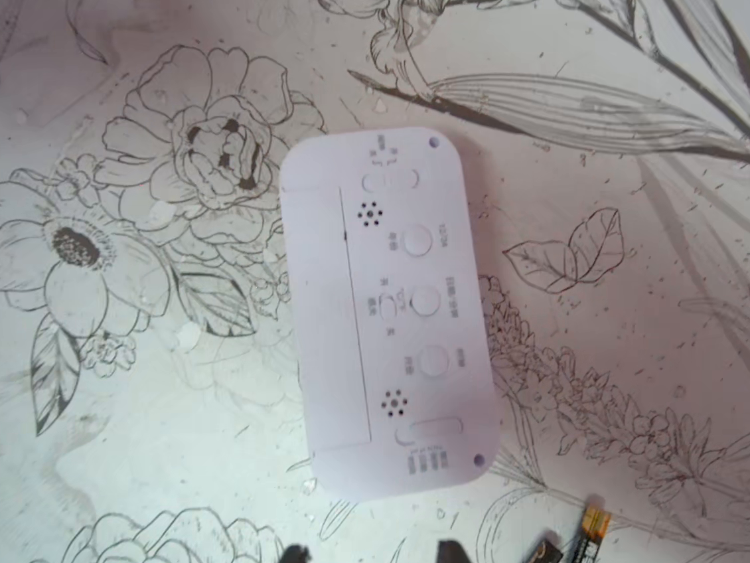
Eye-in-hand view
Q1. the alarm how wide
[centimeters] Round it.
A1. 7cm

